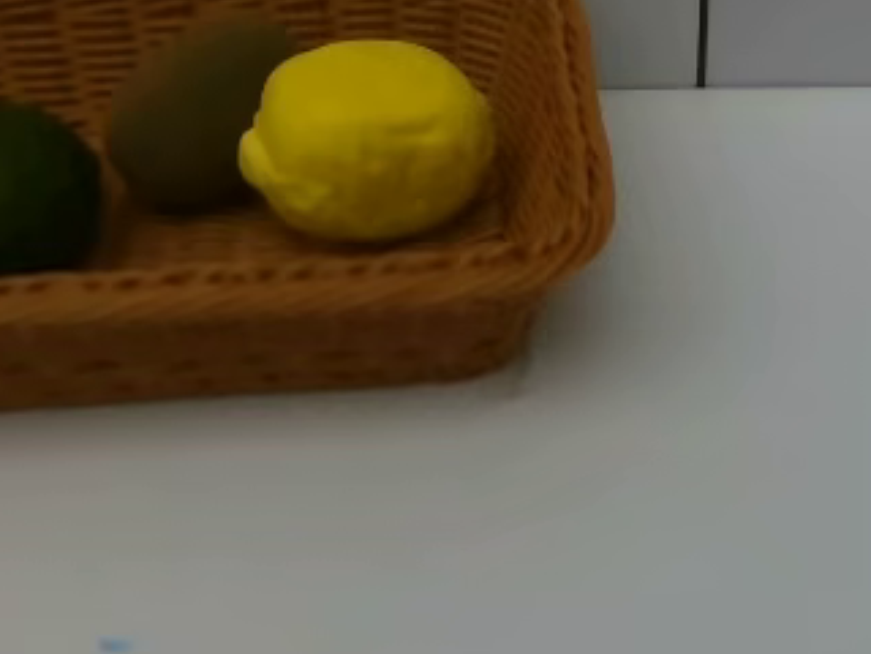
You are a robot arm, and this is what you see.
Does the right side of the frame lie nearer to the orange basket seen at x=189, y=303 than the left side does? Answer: no
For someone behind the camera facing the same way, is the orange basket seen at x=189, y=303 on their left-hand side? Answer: yes
